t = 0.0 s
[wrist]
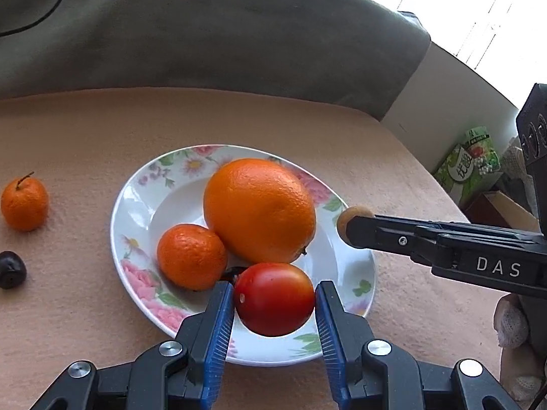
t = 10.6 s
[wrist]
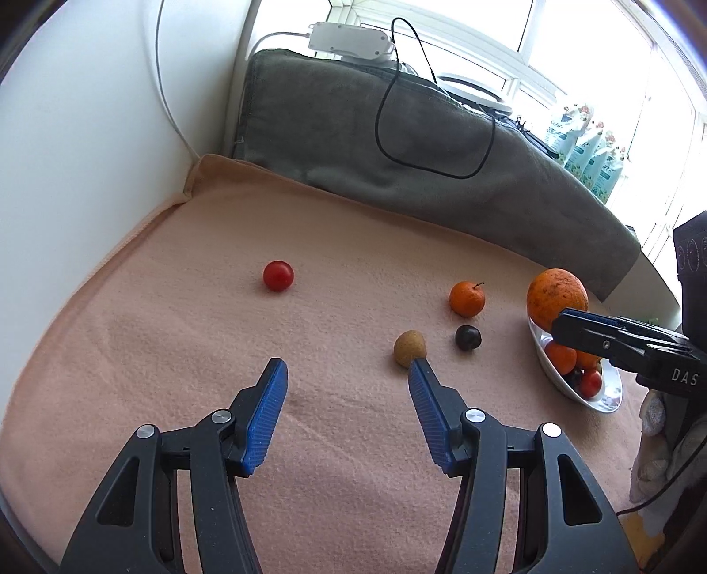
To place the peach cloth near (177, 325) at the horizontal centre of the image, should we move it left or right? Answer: Right.
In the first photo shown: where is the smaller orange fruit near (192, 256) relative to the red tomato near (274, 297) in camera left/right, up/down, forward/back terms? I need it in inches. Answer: 2 inches left, then 0 inches up, then 2 inches forward.
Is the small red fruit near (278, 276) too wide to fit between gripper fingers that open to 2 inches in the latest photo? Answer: No.
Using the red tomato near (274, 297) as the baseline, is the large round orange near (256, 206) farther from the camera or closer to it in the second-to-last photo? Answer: Farther.
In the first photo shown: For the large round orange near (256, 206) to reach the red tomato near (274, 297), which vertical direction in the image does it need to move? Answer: Down.
